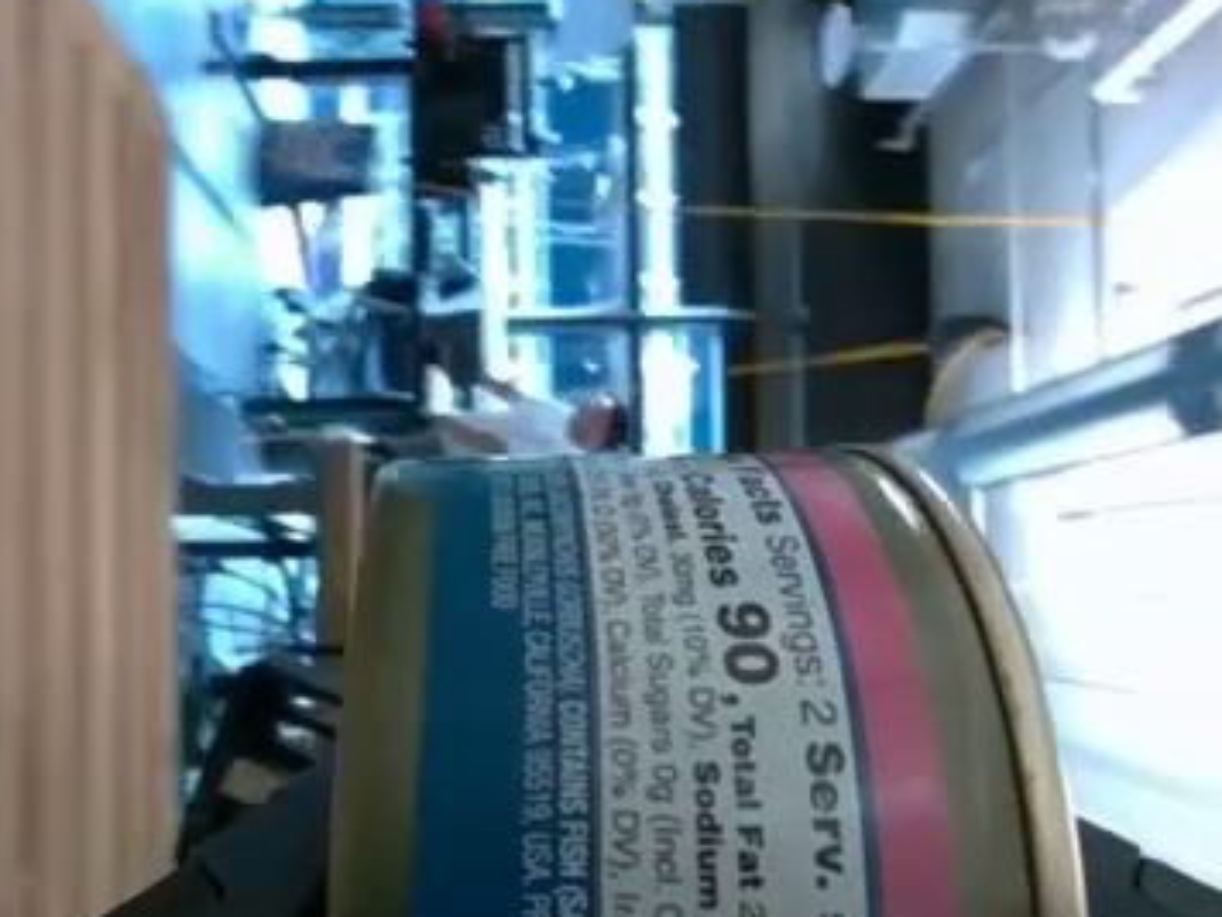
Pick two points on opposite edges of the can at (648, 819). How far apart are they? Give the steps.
Physical size ≈ 4.4 cm
Edges: (334, 819), (1069, 819)
Size in the image = 1069 − 334 = 735 px
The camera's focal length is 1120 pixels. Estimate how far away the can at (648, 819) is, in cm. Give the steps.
Distance from the camera = focal length × physical size / size in the image = 1120 × 4.4 / 735 = 6.7 cm
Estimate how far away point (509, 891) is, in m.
0.063
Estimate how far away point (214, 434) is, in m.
2.315
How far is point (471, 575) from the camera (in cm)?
7.6
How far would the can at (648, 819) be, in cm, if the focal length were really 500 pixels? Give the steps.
Distance from the camera = focal length × physical size / size in the image = 500 × 4.4 / 735 = 3.0 cm
